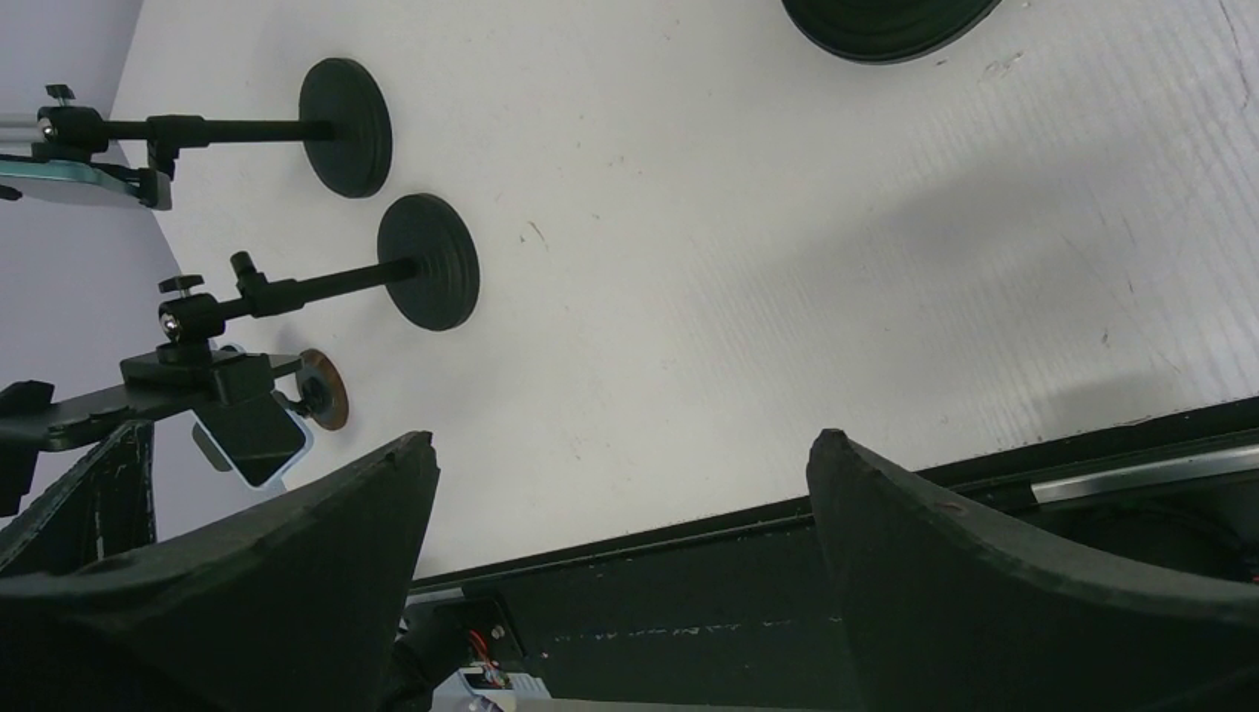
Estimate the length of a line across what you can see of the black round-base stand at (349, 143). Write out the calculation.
Actual size ≈ 11.0 cm
Endpoints: (333, 57), (359, 196)
Size in pixels = √((359 − 333)² + (196 − 57)²) = 141 px
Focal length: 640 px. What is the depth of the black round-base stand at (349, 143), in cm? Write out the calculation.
Depth = focal length × actual size / size in pixels = 640 × 11.0 / 141 = 49.9 cm
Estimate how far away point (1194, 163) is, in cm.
24.9
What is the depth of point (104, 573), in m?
0.078
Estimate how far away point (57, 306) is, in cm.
78.3
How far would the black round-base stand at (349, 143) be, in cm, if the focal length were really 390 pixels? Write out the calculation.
Depth = focal length × actual size / size in pixels = 390 × 11.0 / 141 = 30.4 cm
